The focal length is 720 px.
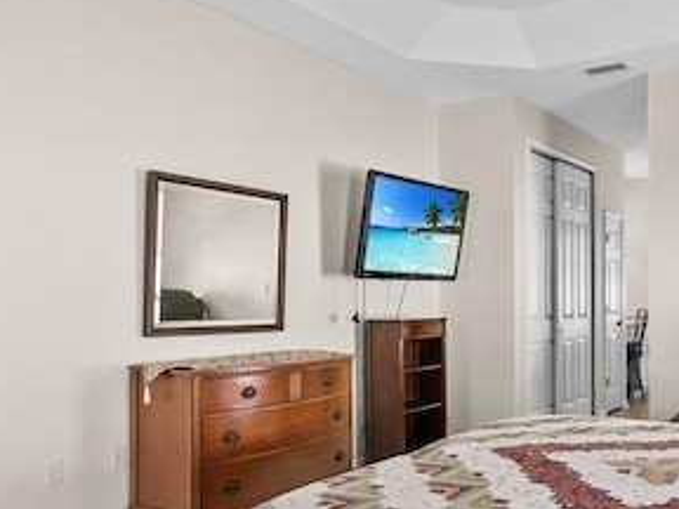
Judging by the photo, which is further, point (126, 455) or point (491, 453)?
point (126, 455)

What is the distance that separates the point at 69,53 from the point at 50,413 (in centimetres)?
160

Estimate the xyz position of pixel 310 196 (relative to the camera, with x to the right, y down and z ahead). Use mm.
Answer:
(-153, -353, 4620)

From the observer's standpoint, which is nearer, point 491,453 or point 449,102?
point 491,453

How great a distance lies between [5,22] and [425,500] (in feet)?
8.76

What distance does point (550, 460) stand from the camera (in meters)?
2.17

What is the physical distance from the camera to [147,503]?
3.48m

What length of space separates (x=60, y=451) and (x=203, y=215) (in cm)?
132

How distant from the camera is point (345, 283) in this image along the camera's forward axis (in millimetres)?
4893

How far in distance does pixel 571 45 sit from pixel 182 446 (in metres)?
3.29

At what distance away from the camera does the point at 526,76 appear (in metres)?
4.85

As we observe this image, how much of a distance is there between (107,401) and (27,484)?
47 cm

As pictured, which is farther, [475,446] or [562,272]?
[562,272]

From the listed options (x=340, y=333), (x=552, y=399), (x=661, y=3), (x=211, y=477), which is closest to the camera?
(x=211, y=477)

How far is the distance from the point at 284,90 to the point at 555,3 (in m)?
1.77

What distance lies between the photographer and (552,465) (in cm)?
211

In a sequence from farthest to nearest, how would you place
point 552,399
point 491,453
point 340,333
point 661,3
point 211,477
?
point 552,399 → point 340,333 → point 661,3 → point 211,477 → point 491,453

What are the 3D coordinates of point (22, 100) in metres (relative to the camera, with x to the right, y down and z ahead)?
(-1.29, -0.64, 3.34)

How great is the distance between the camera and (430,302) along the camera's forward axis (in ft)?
18.2

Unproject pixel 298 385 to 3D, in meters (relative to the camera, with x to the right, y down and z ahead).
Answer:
(-0.19, 0.68, 3.73)

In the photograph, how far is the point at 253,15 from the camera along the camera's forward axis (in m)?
4.13

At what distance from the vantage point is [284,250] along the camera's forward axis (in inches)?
171

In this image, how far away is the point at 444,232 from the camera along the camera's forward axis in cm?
522
